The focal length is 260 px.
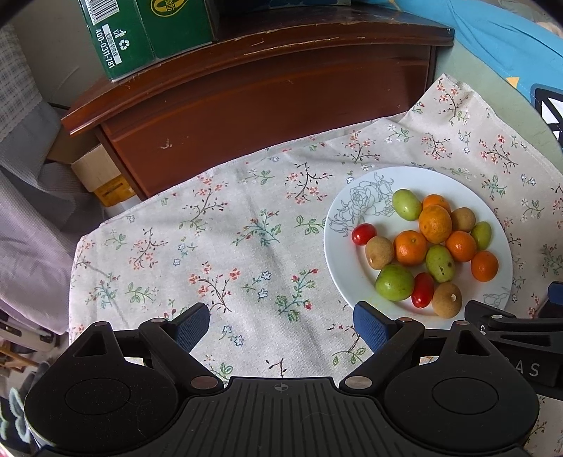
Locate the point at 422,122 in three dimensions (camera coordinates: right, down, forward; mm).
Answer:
(207, -178, 320)

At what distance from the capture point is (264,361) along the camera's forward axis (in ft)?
0.658

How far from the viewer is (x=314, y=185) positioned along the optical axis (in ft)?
0.948

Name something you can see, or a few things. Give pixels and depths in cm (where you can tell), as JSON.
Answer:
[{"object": "dark wooden cabinet", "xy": [267, 95], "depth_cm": 26.0}, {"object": "white plate", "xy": [347, 260], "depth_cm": 22.6}, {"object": "floral cloth", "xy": [225, 246], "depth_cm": 26.3}, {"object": "green carton", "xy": [141, 36]}]

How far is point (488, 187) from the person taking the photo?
0.253 m

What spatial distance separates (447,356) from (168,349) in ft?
0.288

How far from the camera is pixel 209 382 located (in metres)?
0.061

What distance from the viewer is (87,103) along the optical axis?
0.589 feet

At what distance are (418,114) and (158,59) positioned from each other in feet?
1.120

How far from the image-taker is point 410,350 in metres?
0.075

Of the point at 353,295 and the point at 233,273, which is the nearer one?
the point at 353,295

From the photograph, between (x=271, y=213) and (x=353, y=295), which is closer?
(x=353, y=295)

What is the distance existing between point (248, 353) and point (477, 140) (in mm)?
365

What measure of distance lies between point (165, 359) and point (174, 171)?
284mm

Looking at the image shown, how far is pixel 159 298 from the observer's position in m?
0.242

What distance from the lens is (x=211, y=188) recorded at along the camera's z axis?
305 millimetres

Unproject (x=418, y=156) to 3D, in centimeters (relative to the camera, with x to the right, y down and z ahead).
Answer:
(18.1, -11.4, 30.0)

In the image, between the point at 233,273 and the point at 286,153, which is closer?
the point at 233,273
